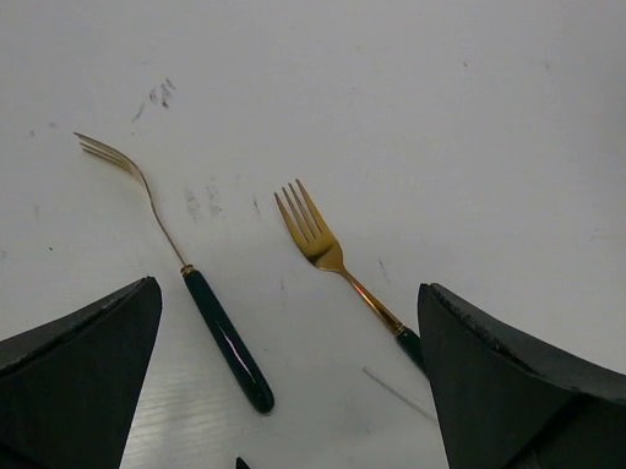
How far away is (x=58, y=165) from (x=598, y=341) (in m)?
0.35

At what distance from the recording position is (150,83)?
32.1 cm

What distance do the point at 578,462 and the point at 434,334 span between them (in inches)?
2.79

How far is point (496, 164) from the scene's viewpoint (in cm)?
35.3

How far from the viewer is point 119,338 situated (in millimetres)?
119

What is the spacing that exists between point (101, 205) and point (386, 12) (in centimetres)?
28.2

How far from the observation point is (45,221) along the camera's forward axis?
0.27 meters

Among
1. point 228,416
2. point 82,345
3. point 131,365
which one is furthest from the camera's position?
point 228,416

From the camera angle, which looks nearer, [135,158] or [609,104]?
[135,158]

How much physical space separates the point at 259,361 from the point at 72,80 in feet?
0.72

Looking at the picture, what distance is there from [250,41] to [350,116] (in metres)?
0.10

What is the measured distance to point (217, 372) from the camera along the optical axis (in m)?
0.25

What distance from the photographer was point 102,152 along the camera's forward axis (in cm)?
28.9

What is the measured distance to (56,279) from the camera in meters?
0.25

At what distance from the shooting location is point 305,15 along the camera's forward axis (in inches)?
15.07

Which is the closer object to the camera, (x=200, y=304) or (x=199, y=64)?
(x=200, y=304)

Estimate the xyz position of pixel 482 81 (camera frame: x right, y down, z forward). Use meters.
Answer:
(0.137, -0.124, 0.390)

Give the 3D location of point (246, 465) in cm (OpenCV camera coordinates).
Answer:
(-3.2, 11.2, 23.1)

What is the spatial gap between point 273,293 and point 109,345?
0.533ft

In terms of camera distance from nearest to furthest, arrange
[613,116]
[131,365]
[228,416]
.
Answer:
[131,365] < [228,416] < [613,116]

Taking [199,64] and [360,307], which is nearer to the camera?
[360,307]

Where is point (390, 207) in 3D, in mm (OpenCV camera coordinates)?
(51, -18, 317)

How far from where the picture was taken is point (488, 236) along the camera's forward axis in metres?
0.32
